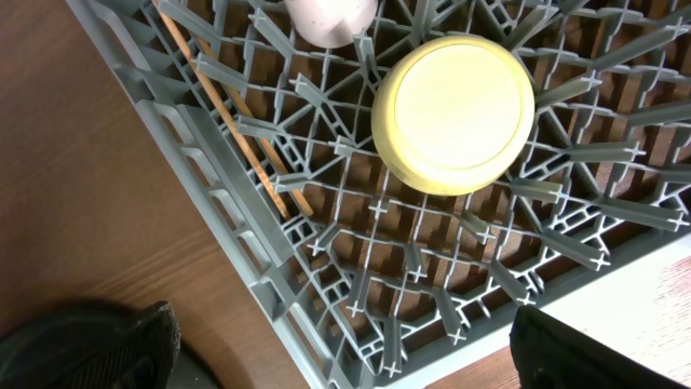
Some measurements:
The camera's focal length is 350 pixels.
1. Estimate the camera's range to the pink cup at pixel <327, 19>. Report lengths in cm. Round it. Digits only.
26
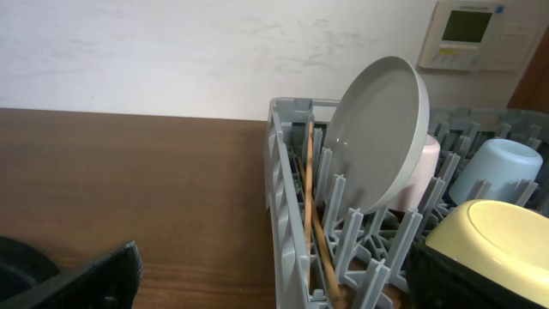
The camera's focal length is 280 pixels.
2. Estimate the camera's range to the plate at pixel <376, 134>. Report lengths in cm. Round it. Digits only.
32
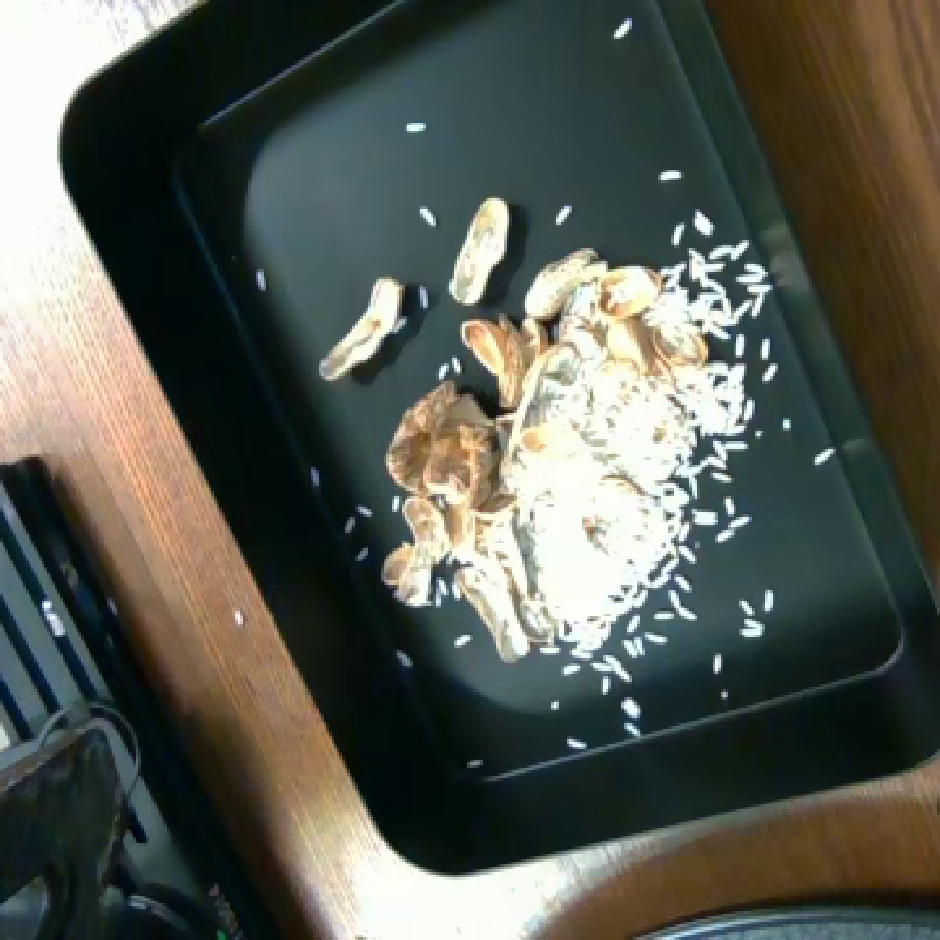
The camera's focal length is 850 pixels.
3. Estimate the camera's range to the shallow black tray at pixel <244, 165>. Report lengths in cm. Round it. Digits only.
28
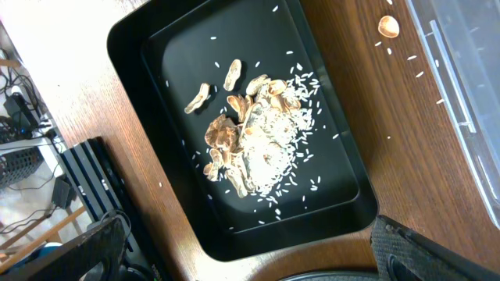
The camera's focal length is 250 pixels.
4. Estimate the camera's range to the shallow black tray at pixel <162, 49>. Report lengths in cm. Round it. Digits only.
28
